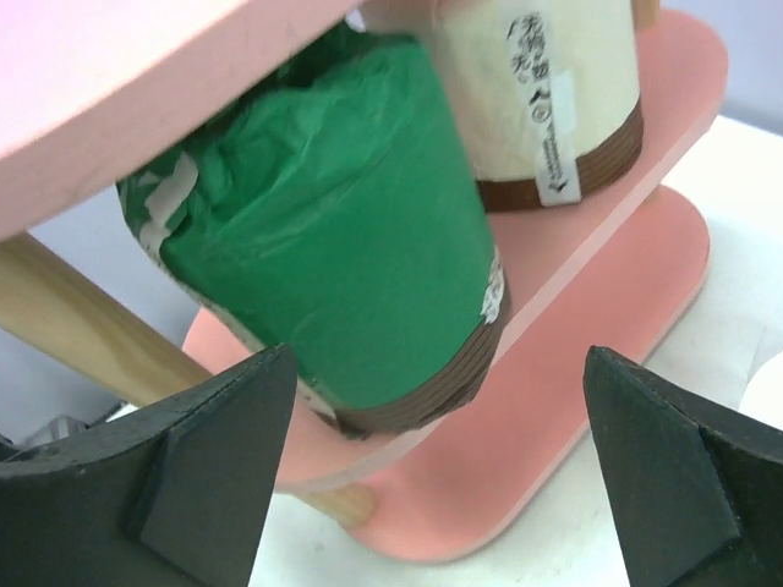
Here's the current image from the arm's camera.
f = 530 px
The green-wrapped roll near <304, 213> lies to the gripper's left.
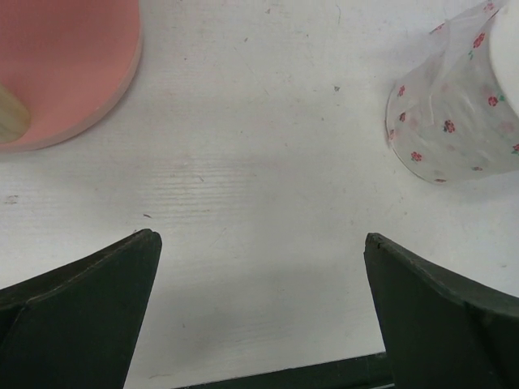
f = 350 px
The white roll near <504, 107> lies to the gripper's right.
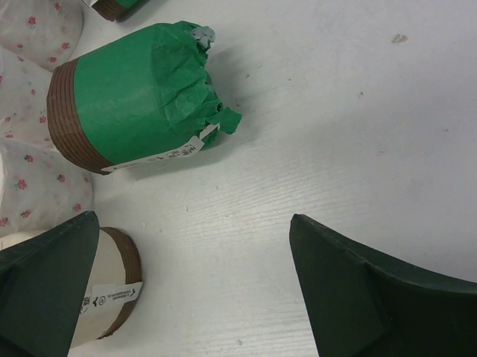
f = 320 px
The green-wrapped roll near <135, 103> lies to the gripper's left.
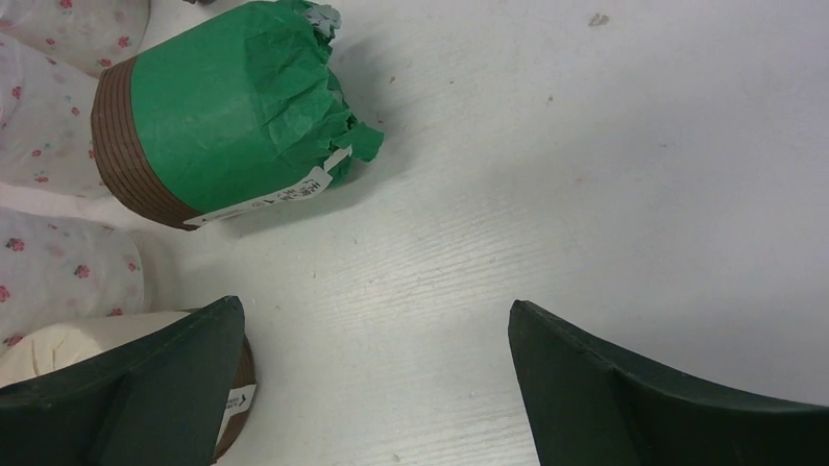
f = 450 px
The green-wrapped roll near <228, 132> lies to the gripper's left.
